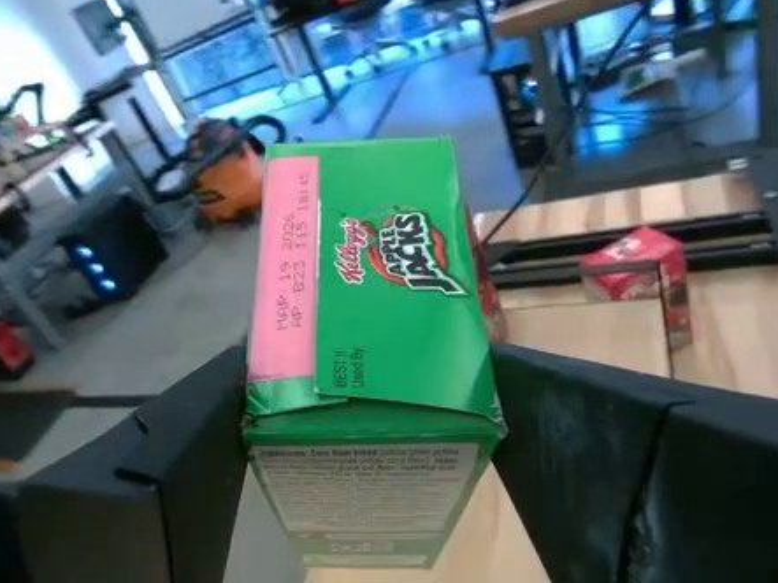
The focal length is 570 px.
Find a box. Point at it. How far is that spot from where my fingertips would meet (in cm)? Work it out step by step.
Where the fingertips would meet: at (362, 372), depth ≈ 11.0 cm
Box: at (376, 427), depth ≈ 9.0 cm
Forward = object depth - fingertip depth = 9.0 - 11.0 = -2.0 cm
Right of the fingertips ≈ 0.0 cm
Down from the fingertips ≈ 0.5 cm
Distance = √(forward² + right² + down²) = √((-2.0)² + 0.0² + 0.5²) = 2.1 cm
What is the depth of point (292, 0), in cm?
415.5
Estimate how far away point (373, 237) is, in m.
0.111
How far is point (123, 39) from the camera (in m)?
4.056
